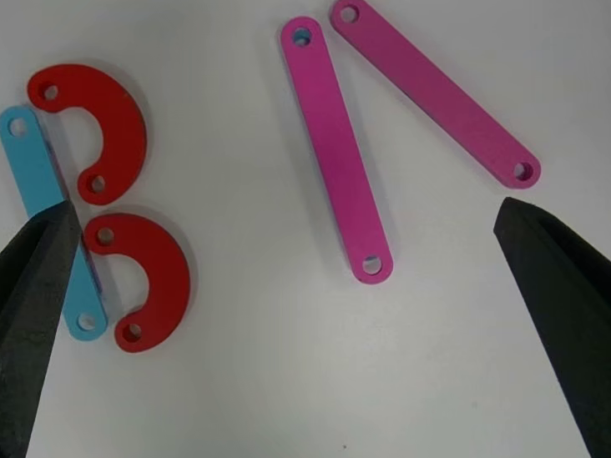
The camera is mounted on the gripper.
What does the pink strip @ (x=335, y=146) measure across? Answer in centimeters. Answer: ~2.0 centimeters.
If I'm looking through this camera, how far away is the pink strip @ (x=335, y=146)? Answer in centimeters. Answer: ~25.8 centimeters.
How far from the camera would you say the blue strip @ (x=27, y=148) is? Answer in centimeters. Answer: ~26.2 centimeters.
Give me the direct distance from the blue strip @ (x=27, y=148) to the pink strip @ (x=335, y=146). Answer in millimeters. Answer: ~150 millimeters.
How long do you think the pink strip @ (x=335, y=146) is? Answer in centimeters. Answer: ~13.3 centimeters.
